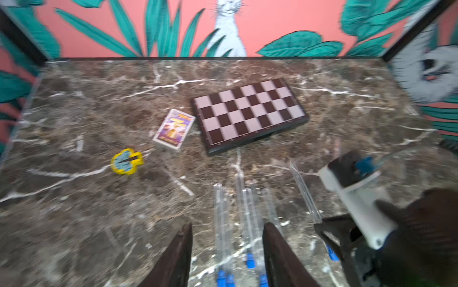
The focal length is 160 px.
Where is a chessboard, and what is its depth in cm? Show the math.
Pixel: (240, 115)
Endpoints: (241, 86), (259, 139)
Size in the image = √((259 − 241)² + (139 − 86)²) = 56 px
Real size ≈ 14.7 cm
Distance = focal length × real size / size in the image = 160 × 14.7 / 56 = 42.0 cm
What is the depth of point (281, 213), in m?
0.33
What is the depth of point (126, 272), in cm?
26.5
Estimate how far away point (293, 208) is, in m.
0.34
